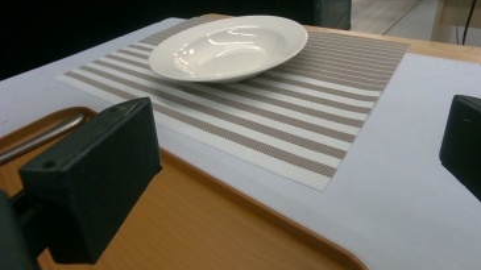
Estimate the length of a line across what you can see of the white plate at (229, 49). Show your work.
Physical span ~ 20.4 cm
Edge pixels: (149, 63), (307, 37)
Span in pixels = sqrt((307 - 149)**2 + (63 - 37)**2) = 160 px
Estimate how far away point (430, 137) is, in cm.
25.2
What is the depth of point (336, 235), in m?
0.187
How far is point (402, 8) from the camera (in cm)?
268.6
